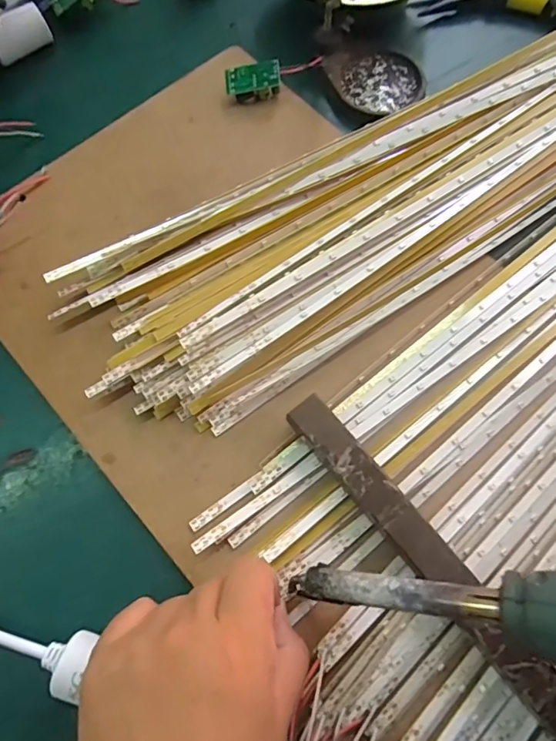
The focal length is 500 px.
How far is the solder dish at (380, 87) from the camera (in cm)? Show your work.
Edge pixels: (328, 80), (423, 77)
Physical size ≈ 7.0 cm
Apparent size = √((423 - 328)² + (80 - 77)²) = 95 px
Depth = focal length × physical size / apparent size = 500 × 7.0 / 95 = 36.8 cm
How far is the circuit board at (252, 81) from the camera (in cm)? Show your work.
Edge pixels: (225, 87), (280, 77)
Physical size ≈ 4.0 cm
Apparent size = √((280 - 225)² + (87 - 77)²) = 56 px
Depth = focal length × physical size / apparent size = 500 × 4.0 / 56 = 35.7 cm
